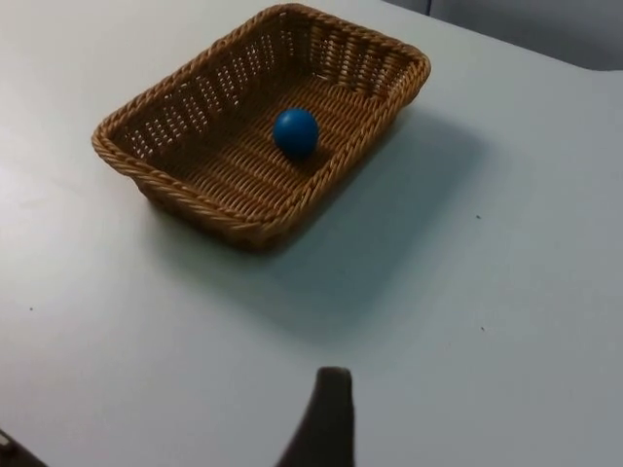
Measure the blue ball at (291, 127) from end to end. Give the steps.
True size: about 4.5 cm
Edge pixels: (279, 115), (313, 150)
Size in pixels = sqrt((313 - 279)^2 + (150 - 115)^2) = 49 px
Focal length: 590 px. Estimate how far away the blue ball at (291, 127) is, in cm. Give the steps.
Depth = focal length * true size / size in pixels = 590 * 4.5 / 49 = 54.2 cm
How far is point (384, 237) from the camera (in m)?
0.521
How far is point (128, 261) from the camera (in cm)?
49.2
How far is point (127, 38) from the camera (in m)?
0.710
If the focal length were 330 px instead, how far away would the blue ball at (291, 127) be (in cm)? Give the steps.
Depth = focal length * true size / size in pixels = 330 * 4.5 / 49 = 30.3 cm
